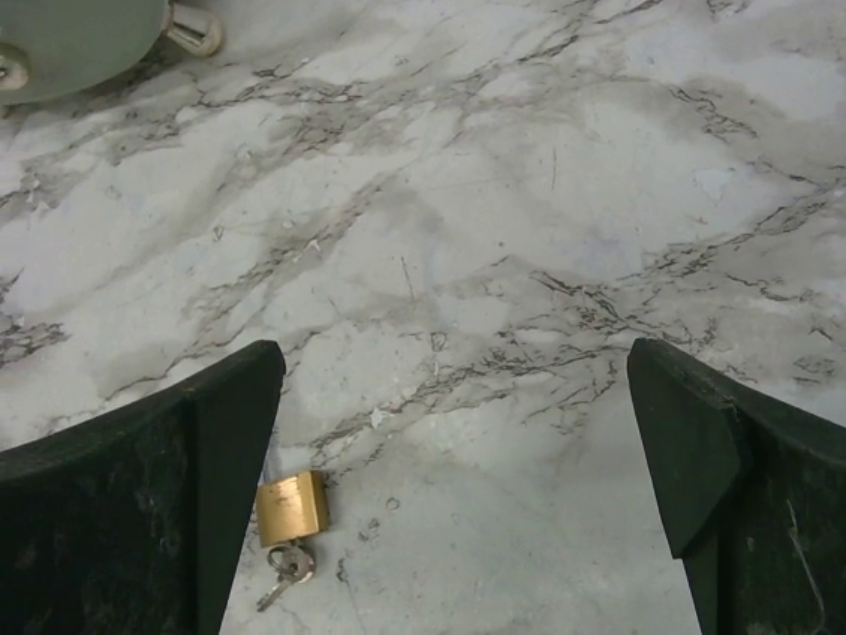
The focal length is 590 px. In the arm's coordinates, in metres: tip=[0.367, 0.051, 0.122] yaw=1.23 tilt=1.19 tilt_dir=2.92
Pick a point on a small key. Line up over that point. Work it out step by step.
Small key: at (294, 566)
Where the gripper would land: (532, 392)
Gap right in the picture ≈ -0.104 m
Gap up in the picture ≈ -0.071 m
Picture right, in the arm's axes = (cos(yaw), sin(yaw)) = (cos(1.23), sin(1.23)) = (0.334, 0.942)
Picture up, in the arm's axes = (-sin(yaw), cos(yaw)) = (-0.942, 0.334)
Move = gap right × picture right + gap up × picture up = -0.104 × (0.334, 0.942) + (-0.071) × (-0.942, 0.334) = (0.032, -0.122) m
Goal = tip + move = (0.367, 0.051) + (0.032, -0.122) = (0.399, -0.071) m
Distance to move = √(0.032² + (-0.122)²) = 0.126 m
Lined up already (within 0.02 m)? 0.126 ≥ 0.02, so no
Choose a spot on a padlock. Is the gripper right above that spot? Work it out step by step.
Padlock: at (291, 503)
Where the gripper would land: (532, 392)
Gap right in the picture ≈ -0.104 m
Gap up in the picture ≈ -0.045 m
Picture right, in the arm's axes = (cos(yaw), sin(yaw)) = (cos(1.23), sin(1.23)) = (0.334, 0.942)
Picture up, in the arm's axes = (-sin(yaw), cos(yaw)) = (-0.942, 0.334)
Move = gap right × picture right + gap up × picture up = -0.104 × (0.334, 0.942) + (-0.045) × (-0.942, 0.334) = (0.008, -0.113) m
Goal = tip + move = (0.367, 0.051) + (0.008, -0.113) = (0.375, -0.062) m
Distance to move = √(0.008² + (-0.113)²) = 0.113 m
Lined up (within 0.02 m)? 0.113 ≥ 0.02, so no
